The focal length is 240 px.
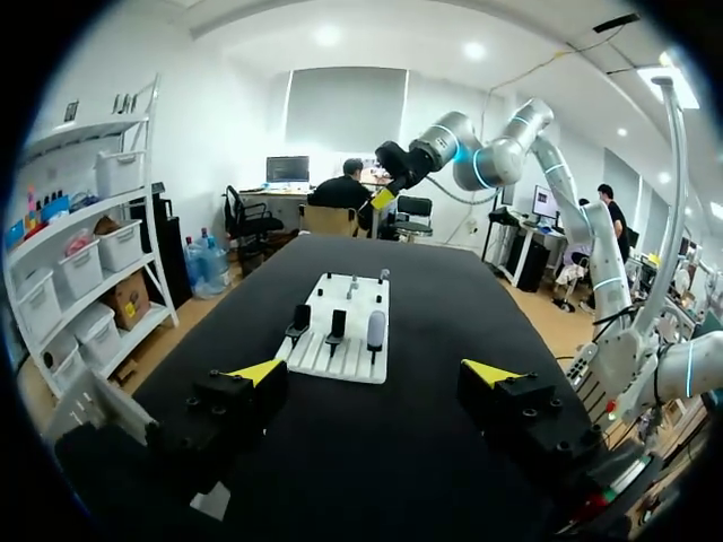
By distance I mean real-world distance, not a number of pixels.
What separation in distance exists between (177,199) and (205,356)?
2096 millimetres

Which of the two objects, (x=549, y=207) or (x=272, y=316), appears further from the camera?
(x=549, y=207)

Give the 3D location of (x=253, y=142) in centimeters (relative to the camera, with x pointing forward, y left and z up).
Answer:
(241.6, 151.7, 169.3)

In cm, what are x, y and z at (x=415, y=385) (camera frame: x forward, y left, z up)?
(29.3, -5.7, -14.8)

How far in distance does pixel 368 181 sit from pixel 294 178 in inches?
36.20

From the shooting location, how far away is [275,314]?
40.9cm

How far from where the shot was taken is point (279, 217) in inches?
107.71

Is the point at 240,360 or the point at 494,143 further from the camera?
the point at 494,143

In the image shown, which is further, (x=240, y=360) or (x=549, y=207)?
(x=549, y=207)

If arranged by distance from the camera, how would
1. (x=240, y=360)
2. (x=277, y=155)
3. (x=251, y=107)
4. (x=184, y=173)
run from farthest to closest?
(x=277, y=155)
(x=251, y=107)
(x=184, y=173)
(x=240, y=360)

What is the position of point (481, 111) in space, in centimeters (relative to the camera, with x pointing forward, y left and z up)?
(227.0, -139.4, 210.2)

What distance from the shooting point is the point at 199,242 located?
1672 mm

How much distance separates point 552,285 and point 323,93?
388.0 cm

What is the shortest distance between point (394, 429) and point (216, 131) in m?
2.800

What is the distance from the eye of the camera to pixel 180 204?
5.120 feet

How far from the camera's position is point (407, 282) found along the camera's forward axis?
0.574 meters

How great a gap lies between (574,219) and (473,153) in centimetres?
37.6

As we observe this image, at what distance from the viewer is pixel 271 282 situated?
51.5cm

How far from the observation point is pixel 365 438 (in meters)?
0.217

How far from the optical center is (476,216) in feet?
9.342

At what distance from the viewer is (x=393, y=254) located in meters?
0.751

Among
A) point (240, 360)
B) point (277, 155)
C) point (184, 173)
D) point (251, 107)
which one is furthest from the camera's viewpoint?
point (277, 155)

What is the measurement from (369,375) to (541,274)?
2.703 meters
